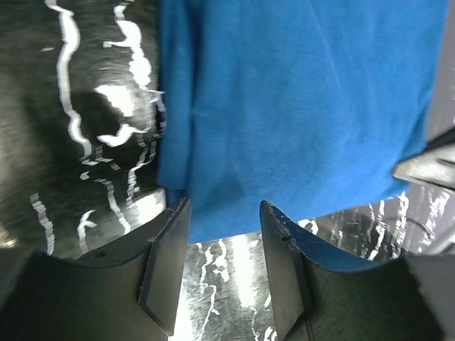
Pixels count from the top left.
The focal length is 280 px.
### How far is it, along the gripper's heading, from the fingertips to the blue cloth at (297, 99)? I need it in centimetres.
Roughly 6.8 centimetres.

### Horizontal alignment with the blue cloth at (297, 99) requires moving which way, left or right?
Hmm, right.

